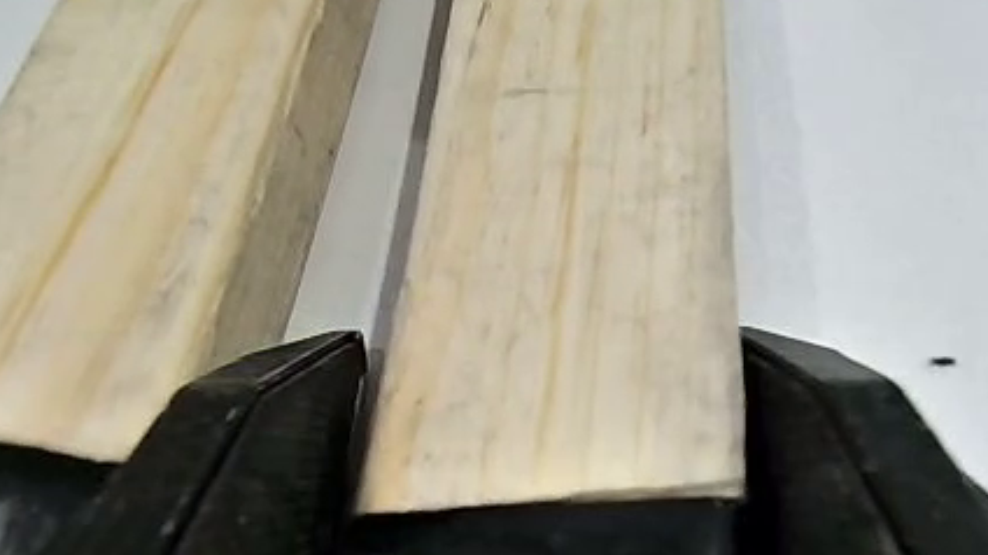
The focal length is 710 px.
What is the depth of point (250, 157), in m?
0.096
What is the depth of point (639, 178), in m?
0.092
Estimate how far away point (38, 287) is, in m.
0.088
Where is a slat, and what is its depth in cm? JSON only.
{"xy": [115, 246], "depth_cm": 9.0}
